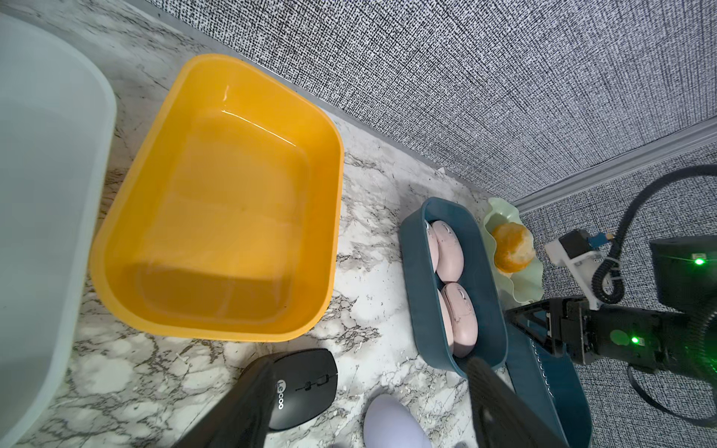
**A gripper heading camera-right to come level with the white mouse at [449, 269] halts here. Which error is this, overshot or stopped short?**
stopped short

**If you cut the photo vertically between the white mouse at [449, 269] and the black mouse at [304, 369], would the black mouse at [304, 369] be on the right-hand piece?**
no

